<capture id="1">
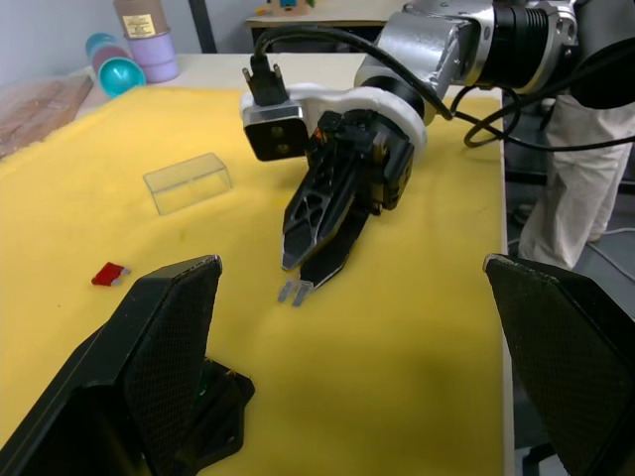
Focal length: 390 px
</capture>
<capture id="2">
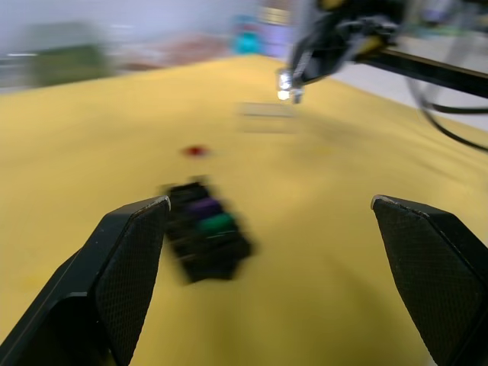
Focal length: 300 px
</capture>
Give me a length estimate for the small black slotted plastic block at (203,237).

74 mm

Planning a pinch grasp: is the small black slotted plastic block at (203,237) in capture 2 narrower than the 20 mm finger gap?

nope

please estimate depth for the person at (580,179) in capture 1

948 mm

